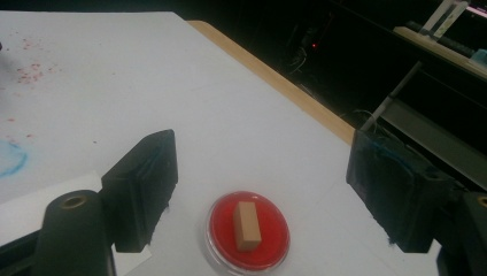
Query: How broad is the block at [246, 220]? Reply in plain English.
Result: The true width of the block at [246, 220] is 2.0 centimetres.
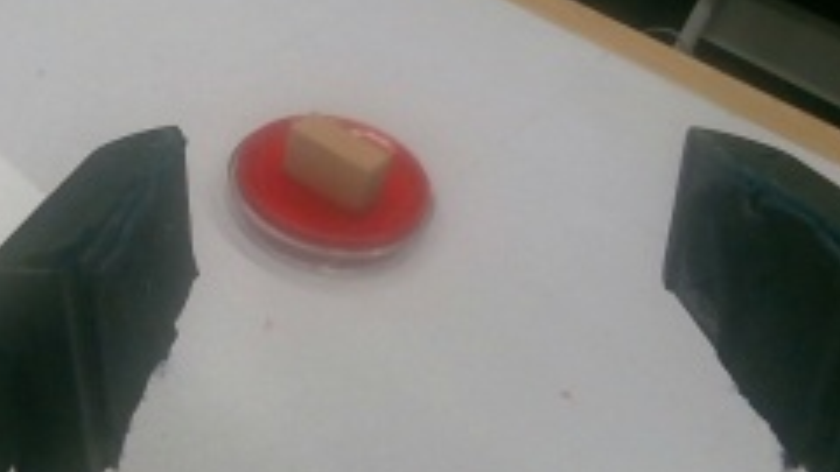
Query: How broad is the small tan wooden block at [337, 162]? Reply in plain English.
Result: The true width of the small tan wooden block at [337, 162] is 2.4 centimetres.
